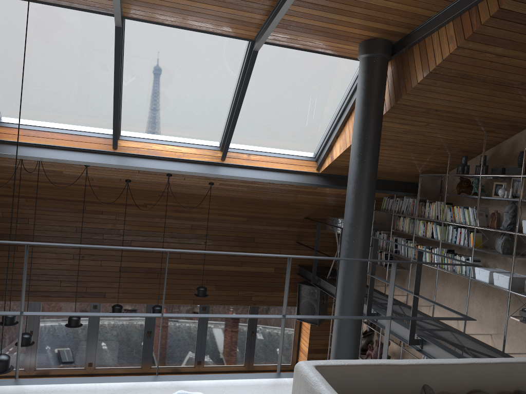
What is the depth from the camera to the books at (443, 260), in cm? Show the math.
Edges: (444, 248), (444, 268)
Real size parallel to the image plane ≈ 25.6 cm
Size in pixels = 268 - 248 = 20 px
Focal length ≈ 460 px
Distance from the camera = focal length · real size / size in pixels = 460 · 25.6 / 20 = 588.8 cm
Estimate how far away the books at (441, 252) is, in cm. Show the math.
Edges: (442, 248), (442, 262)
Real size parallel to the image plane ≈ 18.5 cm
Size in pixels = 262 - 248 = 14 px
Distance from the camera = focal length · real size / size in pixels = 460 · 18.5 / 14 = 607.9 cm
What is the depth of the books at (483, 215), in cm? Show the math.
Edges: (484, 206), (483, 227)
Real size parallel to the image plane ≈ 23.0 cm
Size in pixels = √((484 - 483)² + (227 - 206)²) = 21 px
Distance from the camera = focal length · real size / size in pixels = 460 · 23.0 / 21 = 503.8 cm
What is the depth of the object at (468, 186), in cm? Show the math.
Edges: (456, 188), (484, 189)
Real size parallel to the image plane ≈ 33.8 cm
Size in pixels = √((484 - 456)² + (189 - 188)²) = 28 px
Distance from the camera = focal length · real size / size in pixels = 460 · 33.8 / 28 = 555.3 cm
